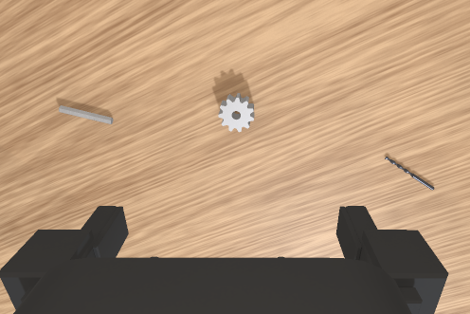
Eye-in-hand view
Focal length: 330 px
Question: Which way is the drill bit at (412, 175), left or right of the gripper jaws?
Answer: right

Question: The driver bit at (85, 115) - right of the hand or not?
Answer: no

Question: What is the depth gap between the gripper fingertips and the gear at (236, 118), along the approach direction only (inches)? A rough figure will do. Digits only.
Answer: 5

Question: So is the point at (204, 107) left of the fingers, or right of them?
Answer: left

Question: Give me the in-plane correction for aiming the gripper at the point at (148, 108). Give it in inches. A rough figure will do.
Answer: left: 3, up: 0

